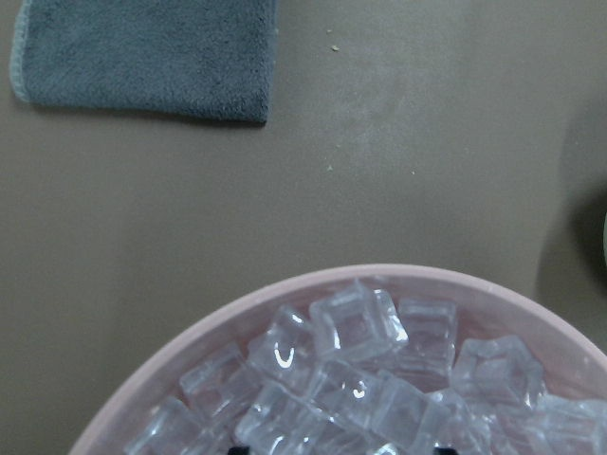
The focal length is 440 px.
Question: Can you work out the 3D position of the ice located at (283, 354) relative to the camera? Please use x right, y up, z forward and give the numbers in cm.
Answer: (-0.8, -5.0, 17.1)

